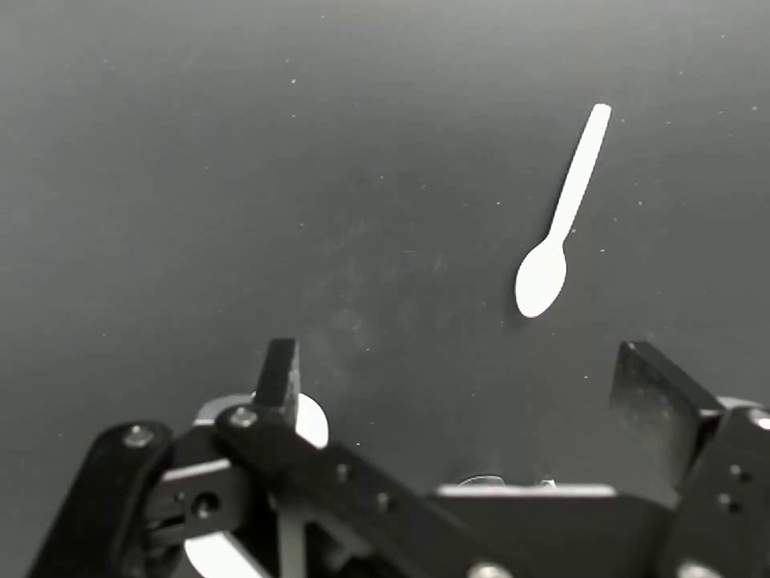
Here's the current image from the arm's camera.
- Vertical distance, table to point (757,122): 0 in
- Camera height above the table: 16 in
